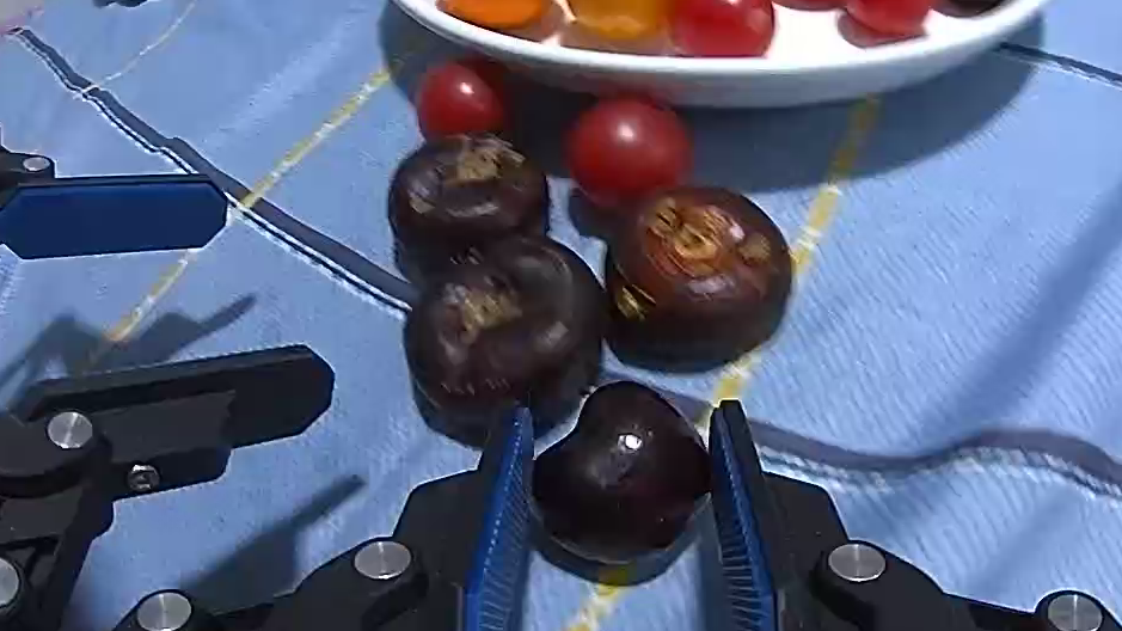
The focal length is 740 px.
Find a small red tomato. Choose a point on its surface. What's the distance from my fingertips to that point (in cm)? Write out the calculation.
Where the fingertips would meet: pixel (628, 441), depth ≈ 12.9 cm
Small red tomato: pixel (627, 148), depth ≈ 17.4 cm
Forward = object depth - fingertip depth = 17.4 - 12.9 = 4.5 cm
Right of the fingertips ≈ 0.0 cm
Down from the fingertips ≈ -5.8 cm
Distance = √(forward² + right² + down²) = √(4.5² + 0.0² + (-5.8)²) = 7.3 cm
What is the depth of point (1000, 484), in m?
0.12
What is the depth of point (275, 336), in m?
0.17
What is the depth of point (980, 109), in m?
0.20
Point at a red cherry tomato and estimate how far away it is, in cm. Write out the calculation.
Location: (727, 13)
Edges: (672, 13), (775, 15)
Size in the image = √((775 - 672)² + (15 - 13)²) = 103 px
Actual size ≈ 2.8 cm
Distance from the camera = focal length · actual size / size in the image = 740 · 2.8 / 103 = 20.1 cm
